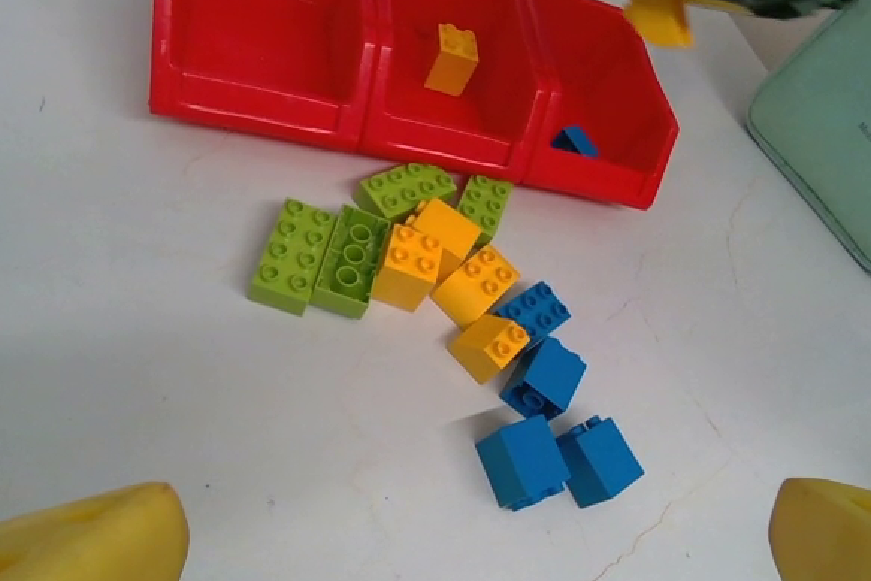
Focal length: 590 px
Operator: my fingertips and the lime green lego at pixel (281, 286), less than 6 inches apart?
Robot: No.
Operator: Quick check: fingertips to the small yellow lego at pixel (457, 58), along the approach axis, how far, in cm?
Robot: Approximately 41.2 centimeters.
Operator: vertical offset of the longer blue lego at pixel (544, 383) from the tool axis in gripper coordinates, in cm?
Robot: 12.4 centimeters down.
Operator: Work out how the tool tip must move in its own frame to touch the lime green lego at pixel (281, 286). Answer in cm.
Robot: 10.2 centimeters left, 6.0 centimeters down and 21.5 centimeters forward.
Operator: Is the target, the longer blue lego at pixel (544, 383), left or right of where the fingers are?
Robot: Right.
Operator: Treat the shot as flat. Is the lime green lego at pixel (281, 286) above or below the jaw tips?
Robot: Above.
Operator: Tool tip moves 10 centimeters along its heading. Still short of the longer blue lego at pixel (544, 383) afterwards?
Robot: Yes.
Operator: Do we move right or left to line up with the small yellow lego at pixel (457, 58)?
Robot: Left.
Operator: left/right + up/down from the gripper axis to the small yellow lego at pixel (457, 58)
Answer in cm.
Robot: 1.1 centimeters left and 4.0 centimeters up.
